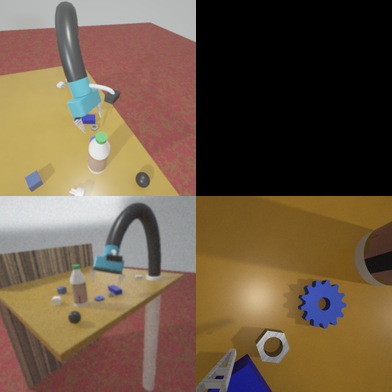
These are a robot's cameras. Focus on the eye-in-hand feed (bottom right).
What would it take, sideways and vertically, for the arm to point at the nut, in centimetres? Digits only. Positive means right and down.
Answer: (-3.1, 3.9)
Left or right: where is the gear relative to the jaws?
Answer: right
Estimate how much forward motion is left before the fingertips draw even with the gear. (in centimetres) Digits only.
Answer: 6.1
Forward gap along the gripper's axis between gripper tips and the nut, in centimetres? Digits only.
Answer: 3.2
